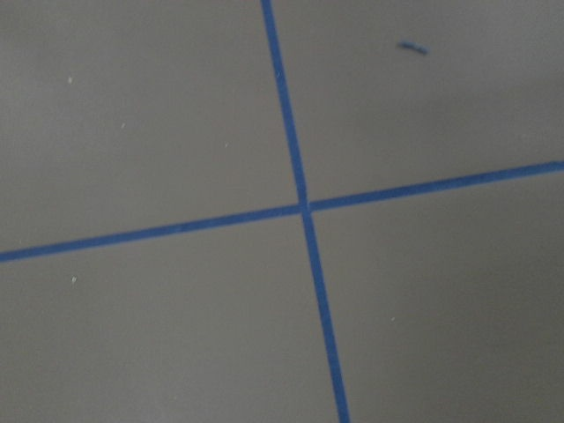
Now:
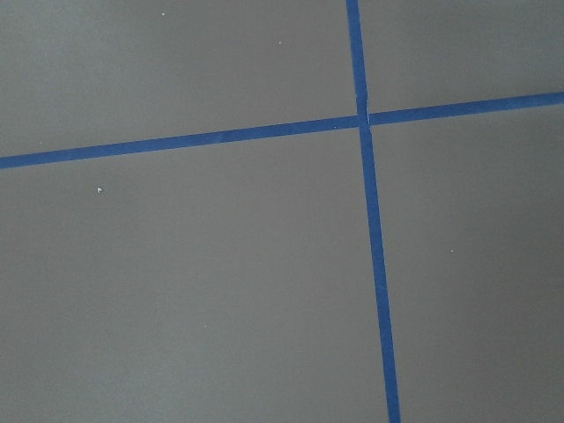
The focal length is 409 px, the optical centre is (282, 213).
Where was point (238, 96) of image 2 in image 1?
[193, 191]
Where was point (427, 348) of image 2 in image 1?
[376, 410]
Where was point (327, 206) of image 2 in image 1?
[277, 285]
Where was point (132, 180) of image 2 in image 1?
[103, 270]
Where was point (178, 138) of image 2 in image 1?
[142, 231]
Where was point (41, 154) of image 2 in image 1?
[21, 251]
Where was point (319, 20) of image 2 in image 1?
[260, 123]
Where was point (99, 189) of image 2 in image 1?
[73, 279]
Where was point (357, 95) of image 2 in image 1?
[297, 186]
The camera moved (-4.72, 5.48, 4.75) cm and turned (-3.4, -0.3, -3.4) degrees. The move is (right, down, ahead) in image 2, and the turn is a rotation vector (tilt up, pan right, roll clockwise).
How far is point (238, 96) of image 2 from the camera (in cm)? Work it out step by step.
Same point in image 1: (193, 191)
Lens distortion: small
With the camera's turn undone = (193, 191) rotated by (3.4, 0.3, 3.4) degrees = (197, 161)
Disparity in y = 161 - 96 = 65 px
Pixels from centre = 161 - 213 = -52 px
Depth = (focal length * move down - pixels from centre * move ahead) / disparity = (409 * 5.48 - (-52) * 4.75) / 65 = (2241.32 - (-247)) / 65 = 2488.32 / 65 = 38.3 cm
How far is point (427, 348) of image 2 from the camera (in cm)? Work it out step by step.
Same point in image 1: (376, 410)
Lens distortion: small
With the camera's turn undone = (376, 410) rotated by (3.4, 0.3, 3.4) degrees = (365, 386)
Disparity in x = 365 - 427 = -62 px
Pixels from centre = 365 - 282 = 83 px
Depth = (focal length * move right - pixels from centre * move ahead) / disparity = (409 * (-4.72) - 83 * 4.75) / (-62) = (-1930.48 - 394.25) / (-62) = -2324.73 / (-62) = 37.5 cm
